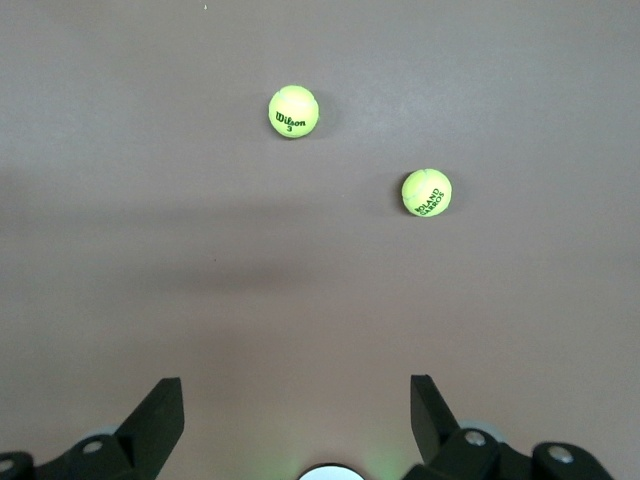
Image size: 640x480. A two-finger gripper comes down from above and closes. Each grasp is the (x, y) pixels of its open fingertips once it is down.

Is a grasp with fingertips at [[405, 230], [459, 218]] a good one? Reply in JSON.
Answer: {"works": false, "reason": "misses"}

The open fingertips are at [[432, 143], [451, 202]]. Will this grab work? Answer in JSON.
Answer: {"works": false, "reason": "slips"}

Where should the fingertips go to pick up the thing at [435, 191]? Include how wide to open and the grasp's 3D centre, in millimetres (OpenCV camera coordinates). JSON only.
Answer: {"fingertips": [[411, 220], [439, 164]], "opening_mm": 88, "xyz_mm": [147, -70, 553]}

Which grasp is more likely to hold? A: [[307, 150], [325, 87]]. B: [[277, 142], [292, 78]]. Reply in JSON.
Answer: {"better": "B", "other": "slips"}

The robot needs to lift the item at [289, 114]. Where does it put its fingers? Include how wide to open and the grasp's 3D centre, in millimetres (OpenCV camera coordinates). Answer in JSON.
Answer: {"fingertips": [[272, 135], [317, 88]], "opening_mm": 88, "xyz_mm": [-38, -178, 532]}

